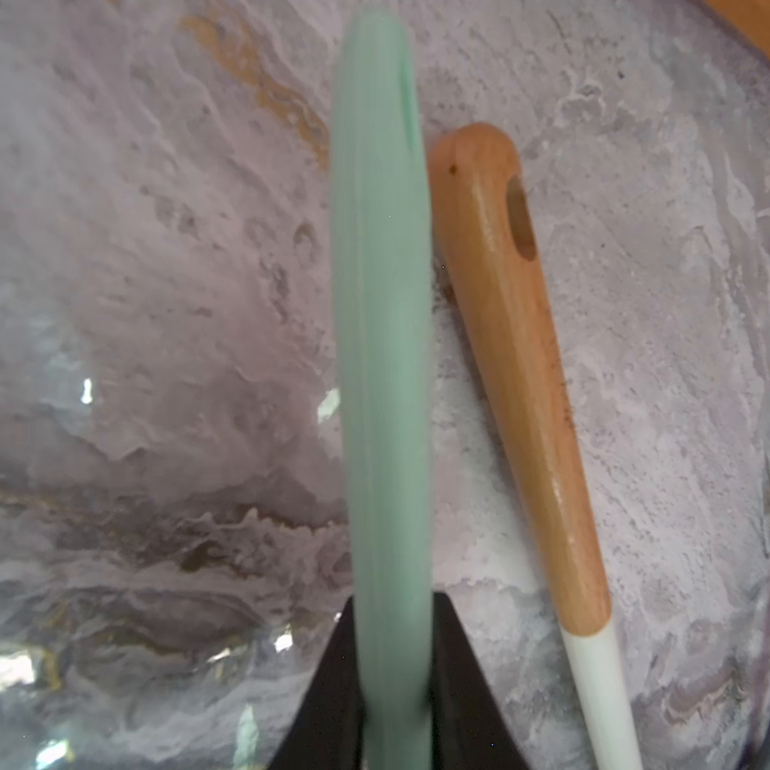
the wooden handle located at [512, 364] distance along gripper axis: 0.03 m
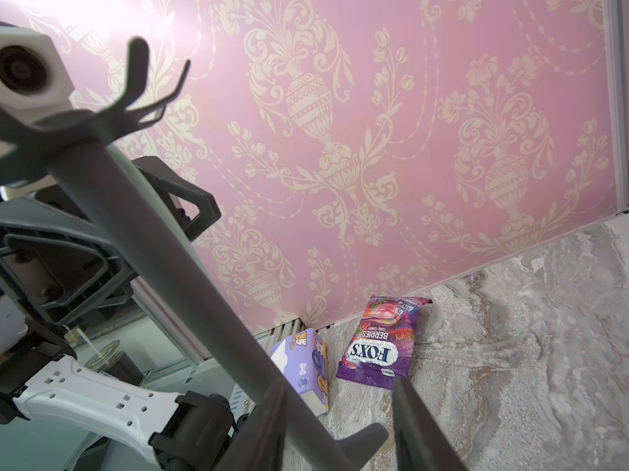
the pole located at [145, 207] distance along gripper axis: 0.03 m
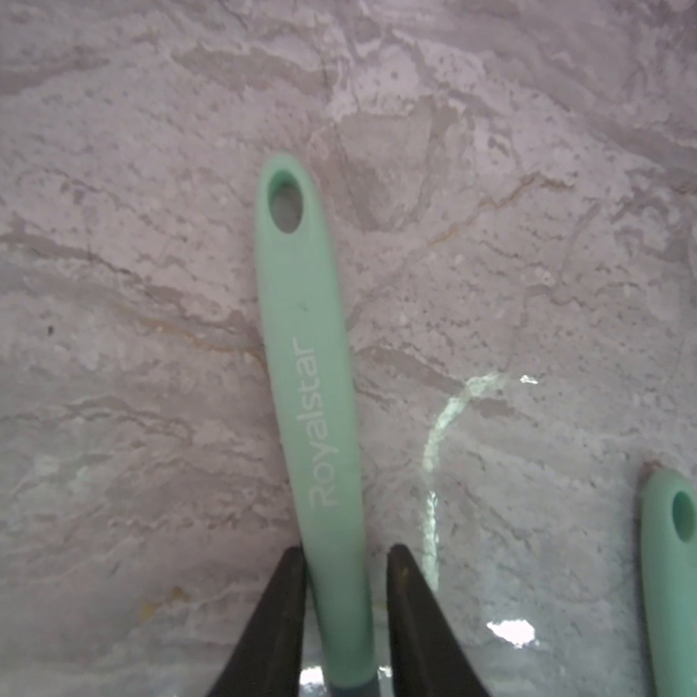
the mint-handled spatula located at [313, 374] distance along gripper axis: 0.01 m
